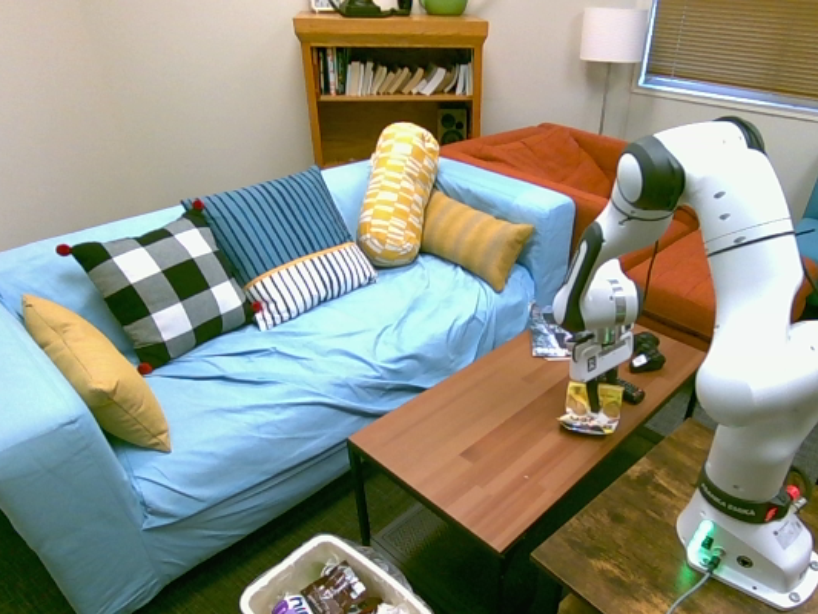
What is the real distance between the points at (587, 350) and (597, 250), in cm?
28.6
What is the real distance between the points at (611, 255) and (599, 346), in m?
0.296
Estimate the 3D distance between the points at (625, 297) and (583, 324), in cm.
9.7
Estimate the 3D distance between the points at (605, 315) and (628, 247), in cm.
17.5
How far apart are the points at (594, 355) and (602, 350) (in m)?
0.028
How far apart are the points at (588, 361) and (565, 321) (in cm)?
15.1
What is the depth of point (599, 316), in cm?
119.4
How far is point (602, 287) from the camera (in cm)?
120.0
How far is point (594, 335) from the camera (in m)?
1.316
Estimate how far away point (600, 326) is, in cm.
121.4
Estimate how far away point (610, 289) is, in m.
1.197
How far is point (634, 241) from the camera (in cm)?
104.2
